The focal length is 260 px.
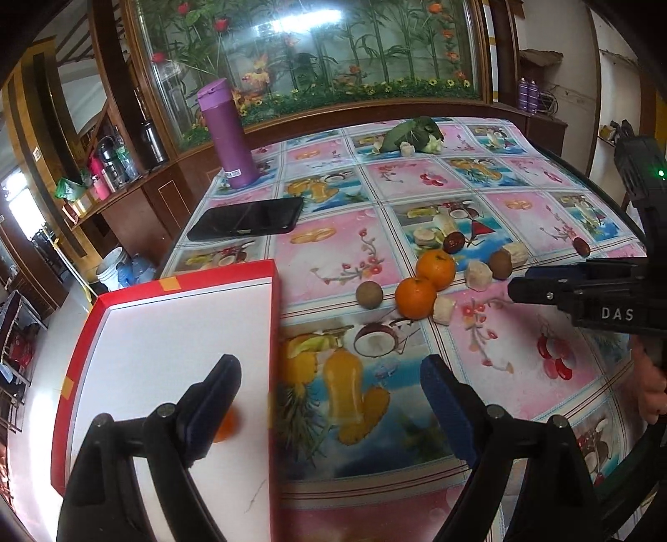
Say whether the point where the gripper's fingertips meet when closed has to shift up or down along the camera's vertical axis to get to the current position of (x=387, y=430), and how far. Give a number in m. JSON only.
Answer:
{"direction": "down", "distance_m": 0.058}

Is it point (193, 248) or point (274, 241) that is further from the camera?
point (193, 248)

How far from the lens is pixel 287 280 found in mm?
256

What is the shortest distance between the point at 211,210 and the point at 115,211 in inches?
52.96

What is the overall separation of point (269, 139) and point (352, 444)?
4.357ft

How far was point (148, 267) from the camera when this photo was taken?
126.6 centimetres

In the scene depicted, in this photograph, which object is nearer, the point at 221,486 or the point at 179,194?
the point at 221,486

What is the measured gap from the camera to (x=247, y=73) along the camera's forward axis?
2.886 feet

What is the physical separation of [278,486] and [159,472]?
0.111 meters

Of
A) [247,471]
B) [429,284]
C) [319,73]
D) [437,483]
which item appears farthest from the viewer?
[319,73]

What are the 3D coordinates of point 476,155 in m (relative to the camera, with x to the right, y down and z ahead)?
(0.295, -0.266, 0.405)

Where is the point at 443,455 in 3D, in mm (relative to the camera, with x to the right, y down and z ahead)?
(72, 106, 124)

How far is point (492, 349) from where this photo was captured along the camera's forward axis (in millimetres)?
165

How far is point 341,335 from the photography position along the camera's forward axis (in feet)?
0.662

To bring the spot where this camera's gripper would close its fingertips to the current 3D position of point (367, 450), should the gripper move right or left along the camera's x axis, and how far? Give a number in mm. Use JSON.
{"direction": "right", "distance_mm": 24}

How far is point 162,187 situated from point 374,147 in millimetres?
1248

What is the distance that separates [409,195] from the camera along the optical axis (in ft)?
1.057

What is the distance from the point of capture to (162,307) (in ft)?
0.808

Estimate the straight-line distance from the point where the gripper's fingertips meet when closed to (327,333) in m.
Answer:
0.075

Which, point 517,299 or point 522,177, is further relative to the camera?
point 522,177

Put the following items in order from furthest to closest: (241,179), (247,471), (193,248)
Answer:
(241,179) → (193,248) → (247,471)

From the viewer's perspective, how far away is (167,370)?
0.627ft

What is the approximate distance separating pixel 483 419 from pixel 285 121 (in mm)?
1330

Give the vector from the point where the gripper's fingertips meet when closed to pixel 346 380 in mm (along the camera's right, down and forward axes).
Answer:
(12, 32, 45)

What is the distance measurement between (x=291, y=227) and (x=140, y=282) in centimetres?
146.2

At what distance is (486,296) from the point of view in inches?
7.76

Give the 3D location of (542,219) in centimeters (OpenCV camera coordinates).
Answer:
(28.9, -9.2, 25.0)
